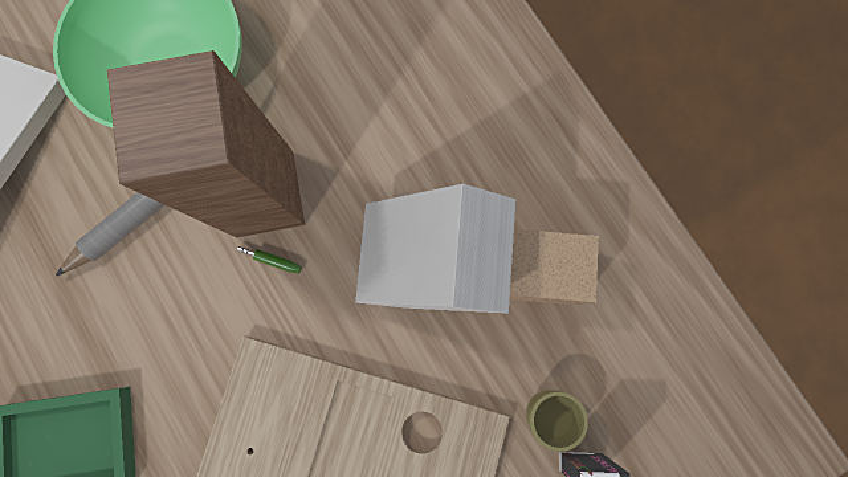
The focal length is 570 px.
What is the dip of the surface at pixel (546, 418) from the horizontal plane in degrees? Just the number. 0
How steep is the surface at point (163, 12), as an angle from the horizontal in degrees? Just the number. 35
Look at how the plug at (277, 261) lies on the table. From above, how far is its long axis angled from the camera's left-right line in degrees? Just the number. 19
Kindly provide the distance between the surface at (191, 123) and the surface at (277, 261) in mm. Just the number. 163
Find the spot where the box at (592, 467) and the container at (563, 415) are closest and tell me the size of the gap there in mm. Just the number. 6
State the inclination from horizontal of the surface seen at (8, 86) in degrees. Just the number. 12
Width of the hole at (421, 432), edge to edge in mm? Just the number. 28
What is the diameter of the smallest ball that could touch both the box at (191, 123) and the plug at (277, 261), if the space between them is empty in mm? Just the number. 7
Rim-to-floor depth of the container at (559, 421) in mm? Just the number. 25
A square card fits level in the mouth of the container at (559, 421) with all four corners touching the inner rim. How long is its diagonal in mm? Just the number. 33
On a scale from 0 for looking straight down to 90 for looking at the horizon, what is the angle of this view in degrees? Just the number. 9
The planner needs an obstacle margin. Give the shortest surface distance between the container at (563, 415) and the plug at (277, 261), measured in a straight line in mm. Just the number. 188
